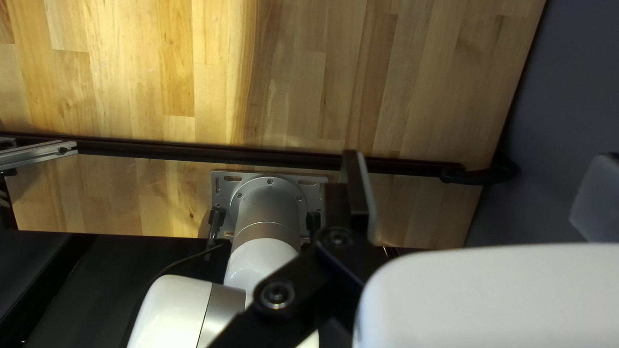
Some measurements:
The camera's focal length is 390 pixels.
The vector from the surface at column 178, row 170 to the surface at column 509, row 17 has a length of 0.536 meters.
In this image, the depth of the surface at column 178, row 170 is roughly 0.606 meters.
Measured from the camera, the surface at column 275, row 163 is 0.598 meters away.
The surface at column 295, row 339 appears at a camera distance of 0.095 meters.
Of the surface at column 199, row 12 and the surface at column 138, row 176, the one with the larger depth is the surface at column 138, row 176.
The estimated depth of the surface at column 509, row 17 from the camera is 0.544 meters.
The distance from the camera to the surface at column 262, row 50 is 0.537 meters.
